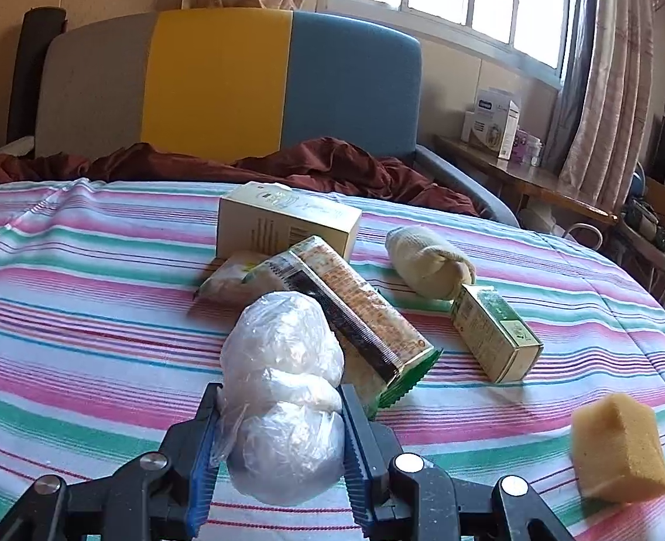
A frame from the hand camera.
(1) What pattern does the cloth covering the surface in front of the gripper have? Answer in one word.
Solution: Striped
(2) Give me the depth of the small green box located at (494, 330).
Solution: 210 mm
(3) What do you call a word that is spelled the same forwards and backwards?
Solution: A palindrome
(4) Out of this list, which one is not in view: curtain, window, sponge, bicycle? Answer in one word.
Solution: Bicycle
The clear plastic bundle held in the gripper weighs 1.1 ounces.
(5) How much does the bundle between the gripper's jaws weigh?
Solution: 1.1 ounces
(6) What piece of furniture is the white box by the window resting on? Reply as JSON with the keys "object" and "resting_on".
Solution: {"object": "white box", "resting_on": "wooden table"}
(7) Need depth of the spot at pixel (312, 189) from the camera.
Solution: 488 mm
(8) Give me the depth of the point located at (356, 316).
Solution: 184 mm
(9) Okay, how far behind the point located at (231, 284) does the cream sock roll located at (427, 264) sit?
Solution: 49 mm
